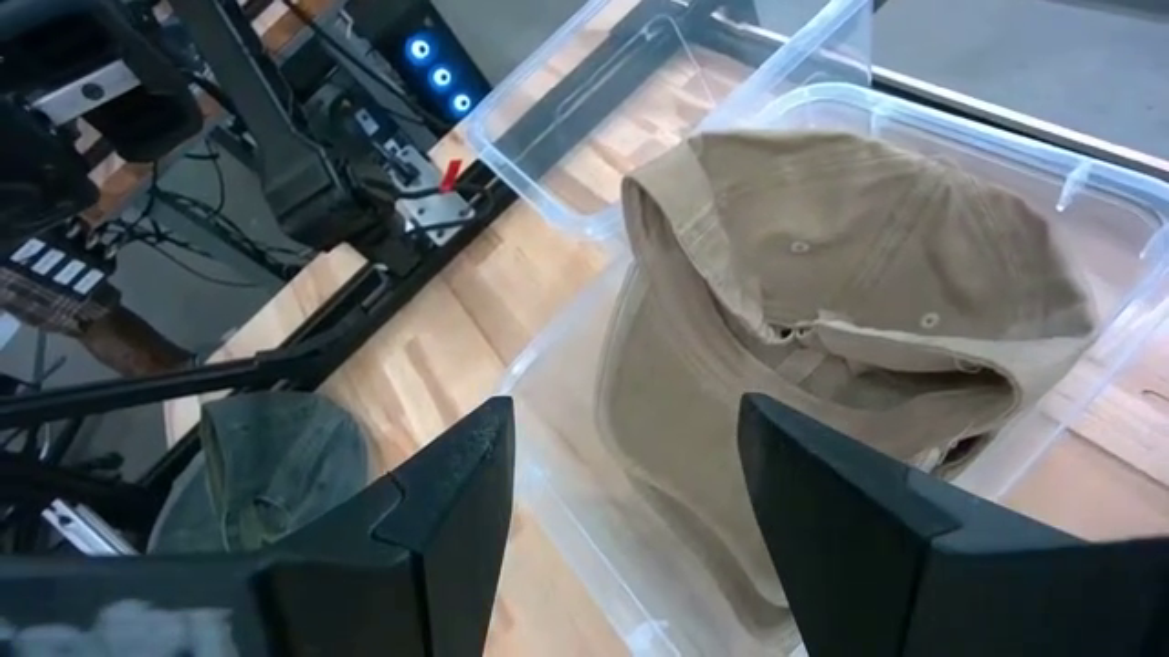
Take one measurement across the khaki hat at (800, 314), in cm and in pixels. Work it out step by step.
Actual span ~ 21.6 cm
Endpoints: (619, 459), (973, 177)
Apparent span = sqrt((973 - 619)**2 + (459 - 177)**2) = 453 px
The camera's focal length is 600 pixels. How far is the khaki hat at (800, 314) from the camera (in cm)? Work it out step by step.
Distance = focal length * actual span / apparent span = 600 * 21.6 / 453 = 28.6 cm
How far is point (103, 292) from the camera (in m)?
1.476
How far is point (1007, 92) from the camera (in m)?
1.396
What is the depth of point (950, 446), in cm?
20.4
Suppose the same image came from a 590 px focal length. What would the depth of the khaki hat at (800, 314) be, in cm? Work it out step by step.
Distance = focal length * actual span / apparent span = 590 * 21.6 / 453 = 28.1 cm
